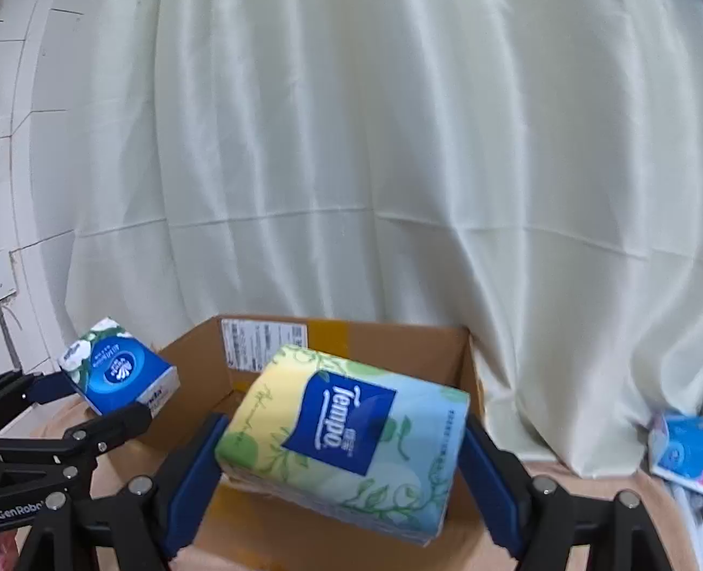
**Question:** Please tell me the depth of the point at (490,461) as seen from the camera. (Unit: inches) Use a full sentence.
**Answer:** The distance from the camera to the point at (490,461) is 3.1 in.

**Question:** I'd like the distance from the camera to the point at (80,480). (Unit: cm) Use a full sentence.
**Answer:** The depth of the point at (80,480) is 7.7 cm.

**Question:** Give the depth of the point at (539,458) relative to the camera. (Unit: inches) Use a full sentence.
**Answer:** The camera sees the point at (539,458) at a depth of 12.9 in.

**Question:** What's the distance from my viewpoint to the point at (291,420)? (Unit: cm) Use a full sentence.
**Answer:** Seen from the camera, the point at (291,420) lies at a depth of 9.4 cm.

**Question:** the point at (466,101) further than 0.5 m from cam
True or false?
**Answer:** False.

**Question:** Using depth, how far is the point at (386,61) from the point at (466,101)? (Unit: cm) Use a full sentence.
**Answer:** Between the point at (386,61) and the point at (466,101), the distance is 8.6 cm.

